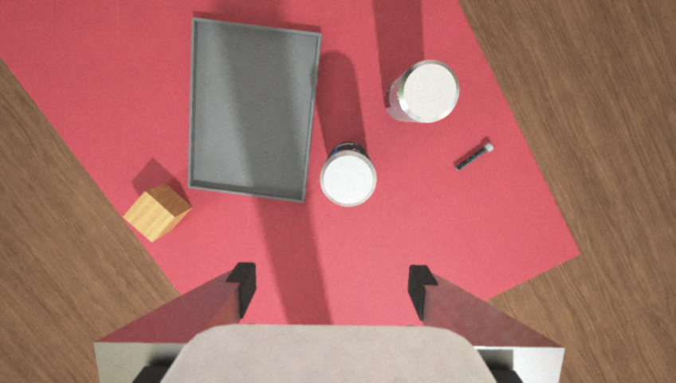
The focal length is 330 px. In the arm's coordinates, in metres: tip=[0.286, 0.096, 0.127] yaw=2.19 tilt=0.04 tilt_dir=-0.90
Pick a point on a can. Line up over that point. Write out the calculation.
Can: at (347, 175)
Going straight down, the gripper lands at: (342, 188)
Gap right in the picture: about 0.004 m
Gap up in the picture: about 0.013 m
Picture right, in the arm's axes = (cos(yaw), sin(yaw)) = (cos(2.19), sin(2.19)) = (-0.580, 0.814)
Picture up, in the arm's axes = (-sin(yaw), cos(yaw)) = (-0.814, -0.580)
Move = gap right * picture right + gap up * picture up = 0.004 * (-0.580, 0.814) + 0.013 * (-0.814, -0.580) = (-0.013, -0.004) m
Goal = tip + move = (0.286, 0.096) + (-0.013, -0.004) = (0.273, 0.092) m
Length of the move = sqrt((-0.013)^2 + (-0.004)^2) = 0.014 m
Lined up before moving (within 0.02 m)? 0.014 < 0.02, so yes
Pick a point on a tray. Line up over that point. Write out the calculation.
Tray: at (251, 108)
Going straight down, the gripper lands at: (342, 188)
Gap right in the picture: about -0.121 m
Gap up in the picture: about 0.073 m
Picture right, in the arm's axes = (cos(yaw), sin(yaw)) = (cos(2.19), sin(2.19)) = (-0.580, 0.814)
Picture up, in the arm's axes = (-sin(yaw), cos(yaw)) = (-0.814, -0.580)
Move = gap right * picture right + gap up * picture up = -0.121 * (-0.580, 0.814) + 0.073 * (-0.814, -0.580) = (0.011, -0.141) m
Goal = tip + move = (0.286, 0.096) + (0.011, -0.141) = (0.297, -0.045) m
Length of the move = sqrt(0.011^2 + (-0.141)^2) = 0.141 m
Lined up before moving (within 0.02 m)? 0.141 >= 0.02, so no
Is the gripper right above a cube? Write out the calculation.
Cube: at (157, 211)
Going straight down, the gripper lands at: (342, 188)
Gap right in the picture: about -0.230 m
Gap up in the picture: about -0.054 m
Picture right, in the arm's axes = (cos(yaw), sin(yaw)) = (cos(2.19), sin(2.19)) = (-0.580, 0.814)
Picture up, in the arm's axes = (-sin(yaw), cos(yaw)) = (-0.814, -0.580)
Move = gap right * picture right + gap up * picture up = -0.230 * (-0.580, 0.814) + (-0.054) * (-0.814, -0.580) = (0.177, -0.156) m
Goal = tip + move = (0.286, 0.096) + (0.177, -0.156) = (0.463, -0.060) m
Length of the move = sqrt(0.177^2 + (-0.156)^2) = 0.236 m
Lined up (within 0.02 m)? 0.236 >= 0.02, so no
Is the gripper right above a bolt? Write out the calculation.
Bolt: at (475, 155)
Going straight down, the gripper lands at: (342, 188)
Gap right in the picture: about 0.165 m
Gap up in the picture: about 0.021 m
Picture right, in the arm's axes = (cos(yaw), sin(yaw)) = (cos(2.19), sin(2.19)) = (-0.580, 0.814)
Picture up, in the arm's axes = (-sin(yaw), cos(yaw)) = (-0.814, -0.580)
Move = gap right * picture right + gap up * picture up = 0.165 * (-0.580, 0.814) + 0.021 * (-0.814, -0.580) = (-0.113, 0.122) m
Goal = tip + move = (0.286, 0.096) + (-0.113, 0.122) = (0.173, 0.218) m
Length of the move = sqrt((-0.113)^2 + 0.122^2) = 0.166 m
Lined up (within 0.02 m)? 0.166 >= 0.02, so no
